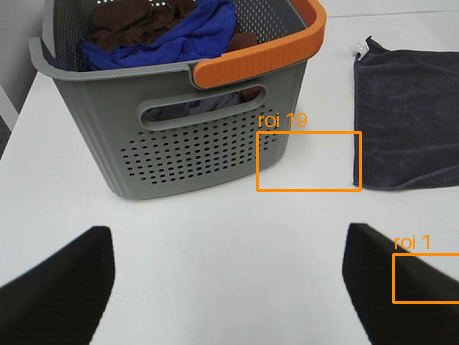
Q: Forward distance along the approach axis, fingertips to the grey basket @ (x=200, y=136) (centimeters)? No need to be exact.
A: 24
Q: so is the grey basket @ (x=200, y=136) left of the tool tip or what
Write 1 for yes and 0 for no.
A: 1
